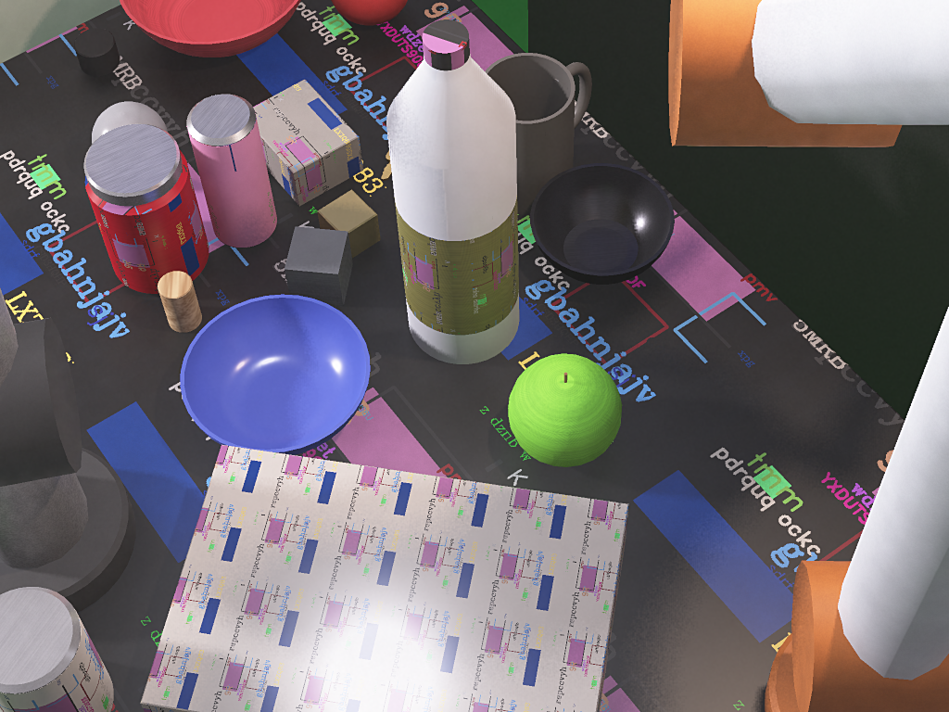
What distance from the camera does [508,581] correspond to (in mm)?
1142

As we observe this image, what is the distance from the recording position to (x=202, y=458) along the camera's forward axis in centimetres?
127.1

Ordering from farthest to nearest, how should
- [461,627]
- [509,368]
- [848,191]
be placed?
[848,191], [509,368], [461,627]

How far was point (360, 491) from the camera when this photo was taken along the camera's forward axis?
1.186 m

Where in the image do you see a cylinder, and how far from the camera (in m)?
[96, 52], 1.479 m

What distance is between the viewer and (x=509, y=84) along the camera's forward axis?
1366mm

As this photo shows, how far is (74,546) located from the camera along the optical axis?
1.193 m

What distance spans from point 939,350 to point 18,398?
56.8cm

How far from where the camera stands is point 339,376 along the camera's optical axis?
1297 mm

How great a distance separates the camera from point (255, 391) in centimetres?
129.9

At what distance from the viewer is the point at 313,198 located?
1.411 m

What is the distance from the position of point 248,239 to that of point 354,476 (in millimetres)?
271

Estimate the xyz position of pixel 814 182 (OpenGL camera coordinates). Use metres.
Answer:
(0.326, 0.167, -1.616)

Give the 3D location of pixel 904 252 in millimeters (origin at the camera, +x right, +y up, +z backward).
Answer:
(395, 95, -1548)

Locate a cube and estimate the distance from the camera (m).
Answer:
(351, 221), 1.351 m

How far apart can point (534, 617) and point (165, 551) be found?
0.937 ft

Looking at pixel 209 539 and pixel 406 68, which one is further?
pixel 406 68

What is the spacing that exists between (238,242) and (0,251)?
200mm

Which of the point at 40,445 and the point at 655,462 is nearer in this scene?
the point at 40,445
